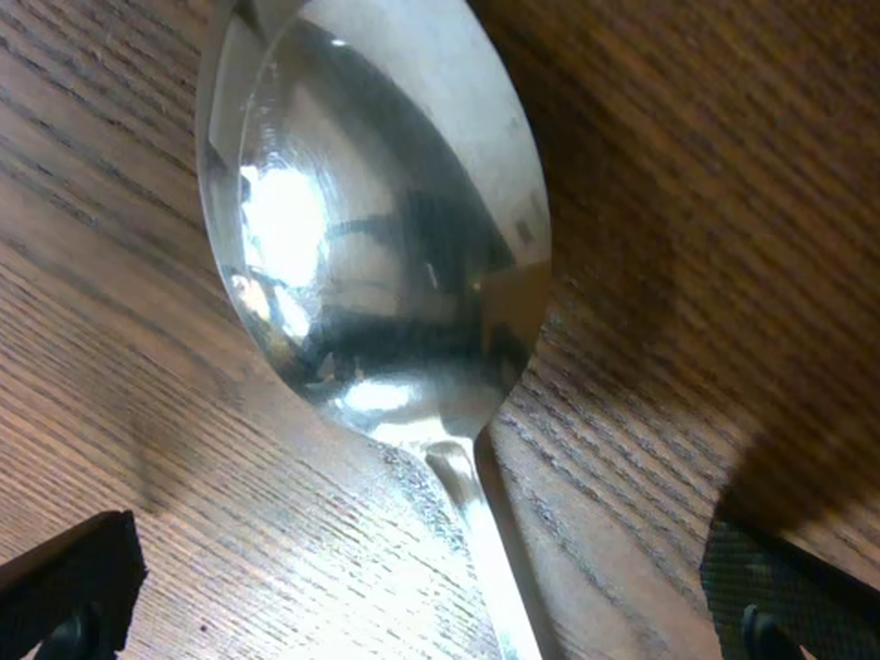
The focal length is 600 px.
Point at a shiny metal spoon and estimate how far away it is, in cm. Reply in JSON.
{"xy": [374, 195], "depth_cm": 7.0}
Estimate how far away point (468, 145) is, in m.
0.07
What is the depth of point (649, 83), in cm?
7.5
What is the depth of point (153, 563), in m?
0.11
